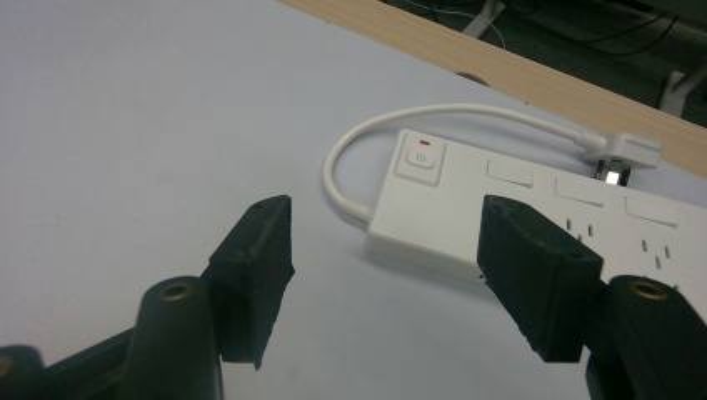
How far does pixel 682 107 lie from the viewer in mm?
1251

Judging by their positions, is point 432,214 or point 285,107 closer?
point 432,214

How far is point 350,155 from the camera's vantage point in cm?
26.7

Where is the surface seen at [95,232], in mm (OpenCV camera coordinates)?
(-159, 21, 223)

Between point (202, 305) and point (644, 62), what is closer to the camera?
point (202, 305)

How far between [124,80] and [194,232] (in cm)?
16.3

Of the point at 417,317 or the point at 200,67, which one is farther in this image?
the point at 200,67

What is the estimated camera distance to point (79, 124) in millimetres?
268

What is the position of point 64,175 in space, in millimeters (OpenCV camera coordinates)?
(-196, -16, 244)

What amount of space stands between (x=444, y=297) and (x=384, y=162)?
0.343ft

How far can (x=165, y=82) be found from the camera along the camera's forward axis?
0.973ft

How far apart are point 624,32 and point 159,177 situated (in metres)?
1.96

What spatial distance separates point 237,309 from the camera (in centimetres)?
7.1

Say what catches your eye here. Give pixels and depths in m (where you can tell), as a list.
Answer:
- white power strip (467,200): 0.221 m
- short looped cable (344,142)

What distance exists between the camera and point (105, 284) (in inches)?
8.12

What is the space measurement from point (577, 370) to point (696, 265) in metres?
0.09

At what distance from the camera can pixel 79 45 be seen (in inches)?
12.41

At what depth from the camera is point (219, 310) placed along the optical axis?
0.07 m
